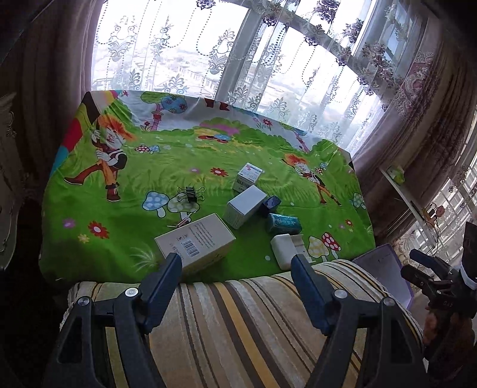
the striped cushion at column 247, row 332/the teal glittery box at column 279, row 224 closer to camera:
striped cushion
estimated width of the small printed white box at column 247, row 177 (millimeters):
41
spatial distance the teal glittery box at column 279, row 224 to the striped cushion at column 247, row 332 (millimeters):
217
